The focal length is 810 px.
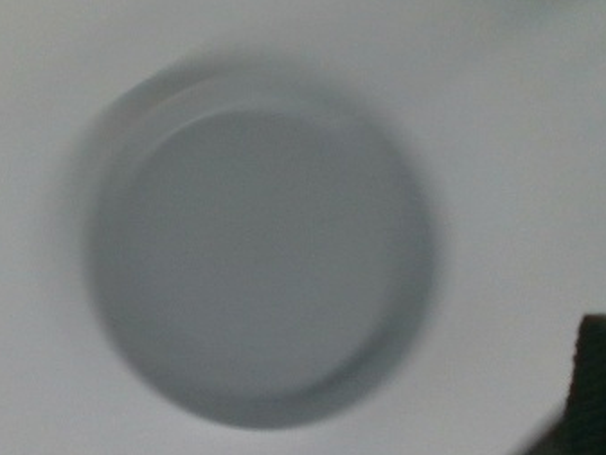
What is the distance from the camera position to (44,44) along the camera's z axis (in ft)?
1.460

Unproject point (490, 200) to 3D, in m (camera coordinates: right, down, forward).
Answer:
(0.109, -0.016, 0.495)

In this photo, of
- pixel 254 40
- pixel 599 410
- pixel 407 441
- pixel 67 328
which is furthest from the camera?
pixel 254 40

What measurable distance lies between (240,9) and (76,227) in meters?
0.169

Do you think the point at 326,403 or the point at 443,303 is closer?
the point at 326,403

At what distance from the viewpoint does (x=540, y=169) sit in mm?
512

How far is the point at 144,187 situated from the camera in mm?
433

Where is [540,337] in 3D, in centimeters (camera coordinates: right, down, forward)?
(13.2, 6.1, 47.9)

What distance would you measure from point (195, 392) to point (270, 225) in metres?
0.099

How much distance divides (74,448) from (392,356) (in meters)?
0.170

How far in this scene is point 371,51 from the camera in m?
0.504

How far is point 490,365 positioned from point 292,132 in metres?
0.169

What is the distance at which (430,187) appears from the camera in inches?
19.11

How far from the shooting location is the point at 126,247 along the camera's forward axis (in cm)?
42.1

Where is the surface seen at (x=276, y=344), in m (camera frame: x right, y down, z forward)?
(-0.014, 0.061, 0.430)

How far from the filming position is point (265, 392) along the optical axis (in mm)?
421

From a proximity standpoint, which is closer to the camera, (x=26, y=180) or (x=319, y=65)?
(x=26, y=180)

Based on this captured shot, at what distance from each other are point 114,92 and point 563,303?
283 millimetres

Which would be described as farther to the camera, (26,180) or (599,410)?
(26,180)

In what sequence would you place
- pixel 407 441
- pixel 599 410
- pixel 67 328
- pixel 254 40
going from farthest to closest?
pixel 254 40 → pixel 407 441 → pixel 67 328 → pixel 599 410

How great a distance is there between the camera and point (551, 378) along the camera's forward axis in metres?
0.474

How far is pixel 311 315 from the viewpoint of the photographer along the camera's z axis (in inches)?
17.31
